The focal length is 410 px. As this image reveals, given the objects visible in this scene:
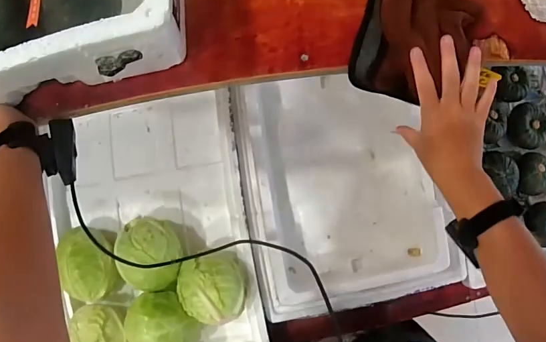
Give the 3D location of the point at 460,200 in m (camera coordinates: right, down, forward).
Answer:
(0.207, 0.031, 0.423)

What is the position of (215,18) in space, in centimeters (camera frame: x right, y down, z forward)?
(-7.0, -16.9, 44.1)

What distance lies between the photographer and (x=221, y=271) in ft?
2.339

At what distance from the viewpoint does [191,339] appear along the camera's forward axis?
0.728 meters

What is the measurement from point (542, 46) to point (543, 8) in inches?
2.39

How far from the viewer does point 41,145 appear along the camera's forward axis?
1.286 feet

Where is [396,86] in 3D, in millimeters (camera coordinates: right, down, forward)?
(138, -98, 447)

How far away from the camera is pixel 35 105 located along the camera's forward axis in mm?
431

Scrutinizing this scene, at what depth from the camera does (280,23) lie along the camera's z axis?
1.465 feet

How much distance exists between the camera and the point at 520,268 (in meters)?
0.349

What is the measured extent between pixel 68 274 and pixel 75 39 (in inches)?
20.36

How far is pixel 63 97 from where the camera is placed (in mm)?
432

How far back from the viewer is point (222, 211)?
851 mm

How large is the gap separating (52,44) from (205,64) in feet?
0.568

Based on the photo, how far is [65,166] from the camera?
1.329ft

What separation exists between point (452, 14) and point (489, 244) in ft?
0.884

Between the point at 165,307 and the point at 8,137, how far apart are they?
455mm
